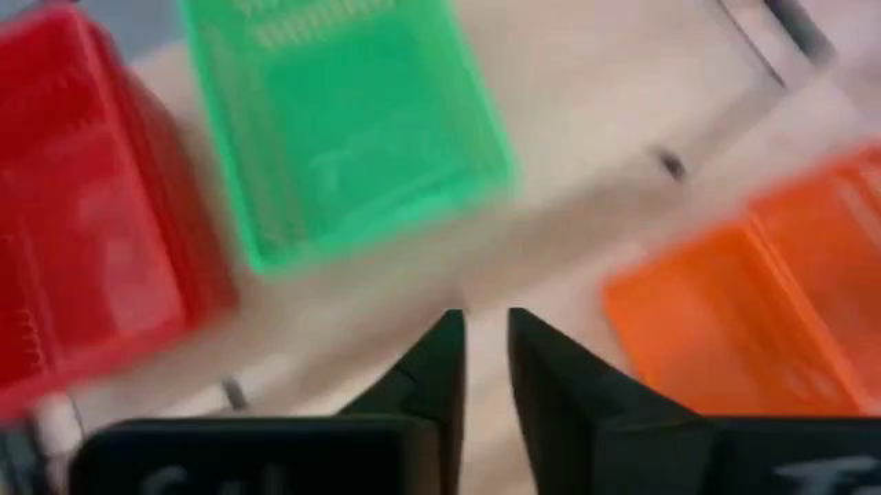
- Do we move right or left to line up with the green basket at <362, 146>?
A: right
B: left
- B
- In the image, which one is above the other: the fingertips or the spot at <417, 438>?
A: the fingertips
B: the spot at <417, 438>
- A
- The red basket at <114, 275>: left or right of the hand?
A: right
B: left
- B
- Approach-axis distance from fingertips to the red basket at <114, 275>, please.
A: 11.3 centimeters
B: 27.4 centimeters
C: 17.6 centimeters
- B
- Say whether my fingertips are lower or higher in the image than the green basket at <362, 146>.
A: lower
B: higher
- A
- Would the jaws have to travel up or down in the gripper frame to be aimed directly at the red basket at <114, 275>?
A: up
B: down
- B
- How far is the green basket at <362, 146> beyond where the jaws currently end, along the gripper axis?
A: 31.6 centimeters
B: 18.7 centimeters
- A
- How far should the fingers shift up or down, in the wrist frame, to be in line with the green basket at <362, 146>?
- up 0.8 centimeters
